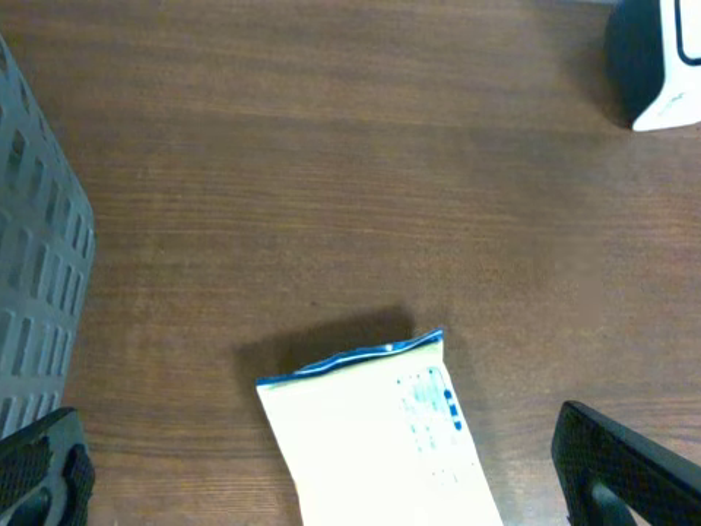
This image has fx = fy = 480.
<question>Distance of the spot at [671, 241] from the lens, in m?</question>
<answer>0.424 meters</answer>
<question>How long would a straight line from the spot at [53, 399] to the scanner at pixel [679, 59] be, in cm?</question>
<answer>52.3 centimeters</answer>
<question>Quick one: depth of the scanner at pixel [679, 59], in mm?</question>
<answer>390 millimeters</answer>
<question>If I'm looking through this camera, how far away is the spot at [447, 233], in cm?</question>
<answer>39.5 centimeters</answer>
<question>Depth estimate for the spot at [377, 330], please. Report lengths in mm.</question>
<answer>365 millimeters</answer>
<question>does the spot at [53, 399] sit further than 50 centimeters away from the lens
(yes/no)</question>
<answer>No</answer>
